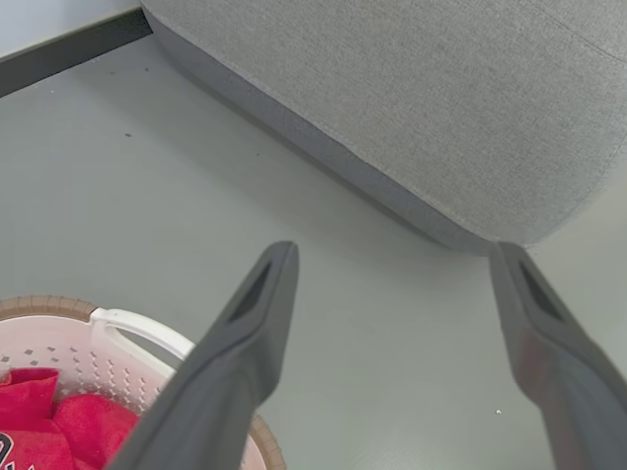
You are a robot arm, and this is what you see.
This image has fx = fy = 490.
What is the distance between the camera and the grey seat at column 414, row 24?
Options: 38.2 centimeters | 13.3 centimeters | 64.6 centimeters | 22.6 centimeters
38.2 centimeters
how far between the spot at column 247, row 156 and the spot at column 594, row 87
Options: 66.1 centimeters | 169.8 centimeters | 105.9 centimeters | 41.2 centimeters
41.2 centimeters
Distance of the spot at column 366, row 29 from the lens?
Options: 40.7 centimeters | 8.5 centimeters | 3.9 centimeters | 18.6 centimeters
40.7 centimeters
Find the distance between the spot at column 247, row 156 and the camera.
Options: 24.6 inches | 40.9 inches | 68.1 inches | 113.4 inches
24.6 inches
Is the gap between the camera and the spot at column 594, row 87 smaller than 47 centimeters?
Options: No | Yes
Yes
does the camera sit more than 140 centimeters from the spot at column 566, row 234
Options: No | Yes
No
